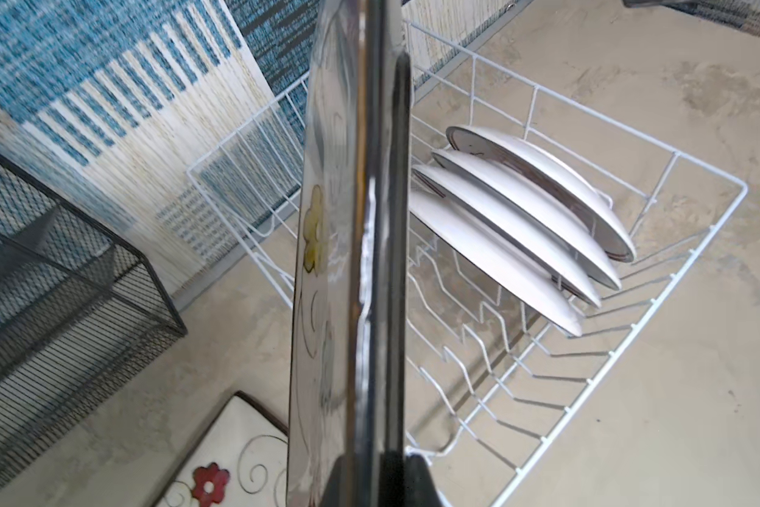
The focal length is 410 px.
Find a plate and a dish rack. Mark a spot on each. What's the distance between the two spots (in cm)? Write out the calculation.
Plate: at (472, 139), depth ≈ 33.5 cm
Dish rack: at (500, 380), depth ≈ 39.9 cm
Gap in the image plane ≈ 20.9 cm
Depth gap = 39.9 - 33.5 = 6.4 cm
Distance = sqrt(gap in the image plane^2 + depth gap^2) = sqrt(20.9^2 + 6.4^2) = 21.9 cm
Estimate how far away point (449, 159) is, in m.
0.312
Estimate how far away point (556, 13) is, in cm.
64.8
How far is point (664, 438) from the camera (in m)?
0.355
